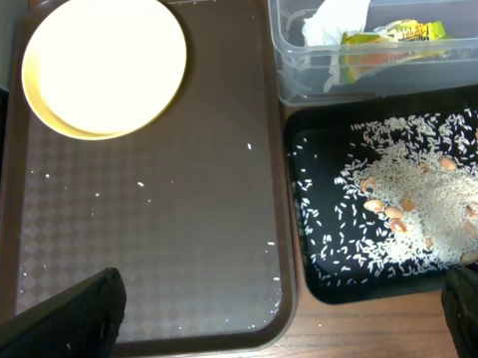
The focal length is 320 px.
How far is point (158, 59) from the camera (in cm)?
37.5
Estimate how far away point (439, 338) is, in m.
0.311
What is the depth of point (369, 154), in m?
0.347
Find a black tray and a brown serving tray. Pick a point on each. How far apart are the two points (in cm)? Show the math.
Black tray: pixel (321, 124), depth ≈ 35.0 cm
Brown serving tray: pixel (156, 203), depth ≈ 34.3 cm
Offset across the image ≈ 19.4 cm
Depth offset = 35.0 − 34.3 = 0.7 cm
Total distance = √(offset across the image² + depth offset²) = √(19.4² + 0.7²) = 19.4 cm
